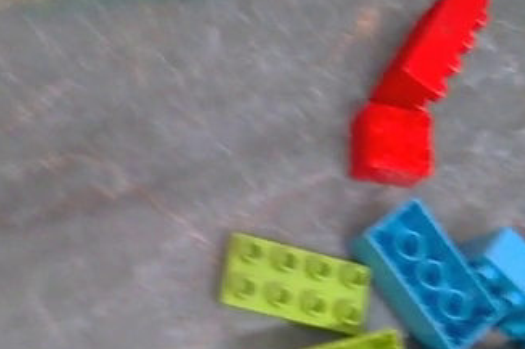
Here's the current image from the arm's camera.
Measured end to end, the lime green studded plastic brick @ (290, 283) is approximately 65 mm.
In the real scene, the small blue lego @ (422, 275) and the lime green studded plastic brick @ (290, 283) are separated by 61 mm, point to point.
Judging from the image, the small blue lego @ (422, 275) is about 67 mm long.
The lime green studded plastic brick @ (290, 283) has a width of 32 mm.
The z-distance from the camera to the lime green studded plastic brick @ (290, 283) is 274 mm.
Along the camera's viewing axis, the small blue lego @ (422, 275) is 282 mm out.
